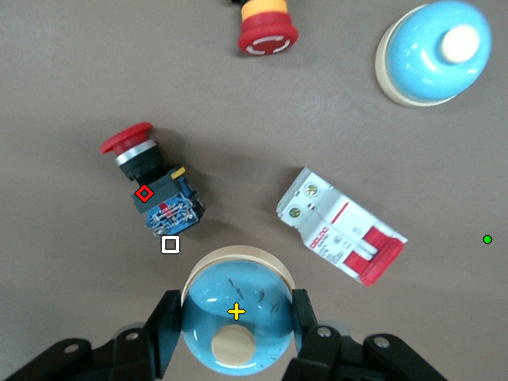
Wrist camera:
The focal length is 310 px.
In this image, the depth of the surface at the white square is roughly 9.6 in.
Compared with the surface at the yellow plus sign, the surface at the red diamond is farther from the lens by 2.6 in.
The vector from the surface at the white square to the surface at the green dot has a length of 9.7 in.
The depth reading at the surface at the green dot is 9.3 in.
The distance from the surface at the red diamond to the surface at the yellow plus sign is 4.2 in.
